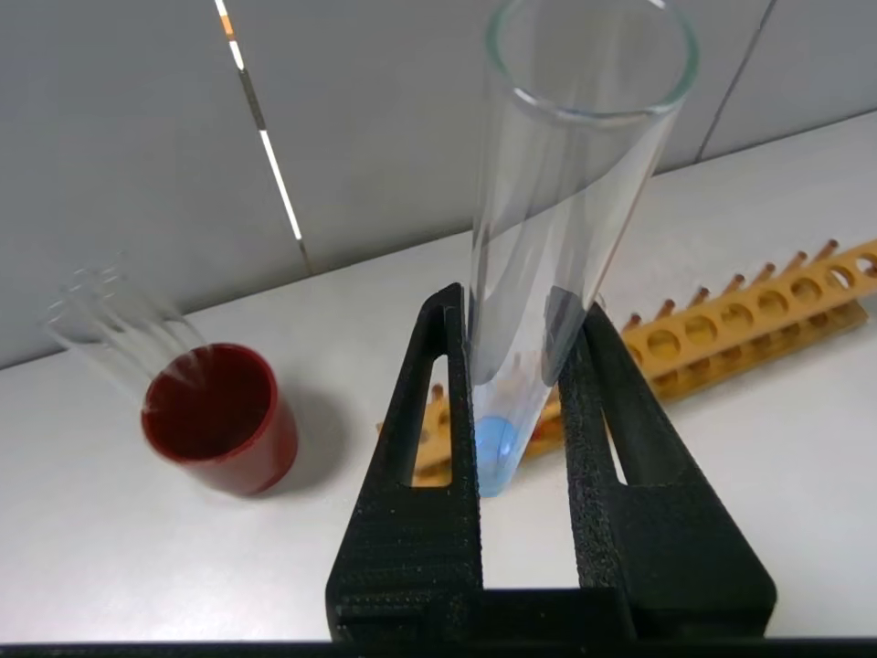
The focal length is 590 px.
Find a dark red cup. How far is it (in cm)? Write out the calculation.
Location: (217, 417)
Endpoints: (160, 373), (293, 458)
Size in the image = √((293 − 160)² + (458 − 373)²) = 158 px
Physical size ≈ 10.5 cm
Depth = focal length × physical size ÷ size in the image = 590 × 10.5 ÷ 158 = 39.2 cm
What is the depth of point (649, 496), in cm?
7.9
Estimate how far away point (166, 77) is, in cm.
34.1
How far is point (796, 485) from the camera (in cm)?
42.7
